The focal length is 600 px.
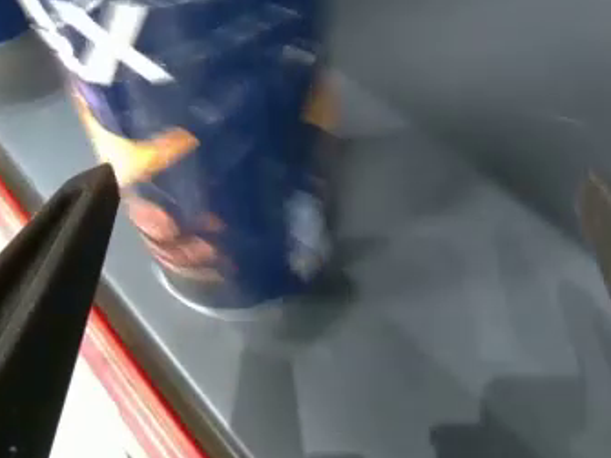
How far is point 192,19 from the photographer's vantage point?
0.102 m

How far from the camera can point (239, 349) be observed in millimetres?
205

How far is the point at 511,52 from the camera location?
0.913ft

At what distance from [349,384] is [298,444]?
0.082ft

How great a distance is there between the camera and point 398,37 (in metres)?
0.292

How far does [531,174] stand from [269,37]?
16.1 centimetres

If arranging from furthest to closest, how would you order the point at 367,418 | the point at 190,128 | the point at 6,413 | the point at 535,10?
the point at 535,10, the point at 367,418, the point at 190,128, the point at 6,413

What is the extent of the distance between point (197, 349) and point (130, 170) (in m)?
0.087

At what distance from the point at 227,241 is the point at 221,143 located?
0.039 metres

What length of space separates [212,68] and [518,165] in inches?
6.57

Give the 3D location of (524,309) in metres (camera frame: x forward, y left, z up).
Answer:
(0.207, -0.076, -0.028)

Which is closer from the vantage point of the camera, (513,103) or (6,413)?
(6,413)

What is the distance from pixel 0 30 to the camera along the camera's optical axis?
0.228 meters

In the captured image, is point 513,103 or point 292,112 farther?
point 513,103

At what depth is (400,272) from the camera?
21.8 cm

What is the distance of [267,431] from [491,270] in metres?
0.097

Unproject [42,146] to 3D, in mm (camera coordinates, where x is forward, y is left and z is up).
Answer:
(261, 116, 36)

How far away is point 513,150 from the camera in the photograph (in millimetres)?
245

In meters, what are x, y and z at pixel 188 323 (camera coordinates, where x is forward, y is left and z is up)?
(0.212, 0.041, -0.034)

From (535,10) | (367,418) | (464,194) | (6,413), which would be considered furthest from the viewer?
(535,10)

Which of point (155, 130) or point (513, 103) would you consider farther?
point (513, 103)

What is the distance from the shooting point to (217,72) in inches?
4.44

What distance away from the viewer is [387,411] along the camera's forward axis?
0.192m
